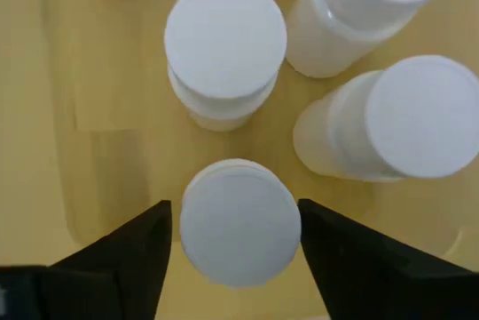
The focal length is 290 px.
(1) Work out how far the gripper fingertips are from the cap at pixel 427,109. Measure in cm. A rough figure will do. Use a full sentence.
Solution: The straight-line distance between the gripper tips and the cap at pixel 427,109 is 7 cm.
